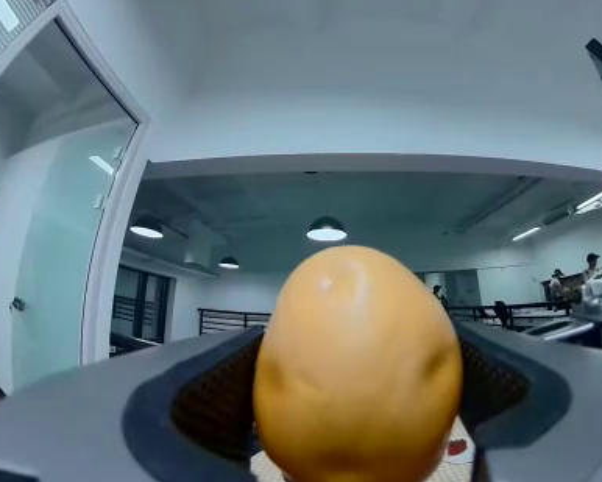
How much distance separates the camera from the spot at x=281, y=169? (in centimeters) About 155.8 centimeters from the camera.
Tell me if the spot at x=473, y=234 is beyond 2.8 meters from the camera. yes
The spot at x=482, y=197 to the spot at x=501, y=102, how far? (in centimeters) Somewhere around 415.0 centimeters.
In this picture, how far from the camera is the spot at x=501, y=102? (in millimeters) Roughly 1238 millimeters.
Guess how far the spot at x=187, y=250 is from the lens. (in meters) That's 4.578 meters.
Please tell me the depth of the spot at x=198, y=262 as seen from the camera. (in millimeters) Roughly 4706 millimeters from the viewpoint.
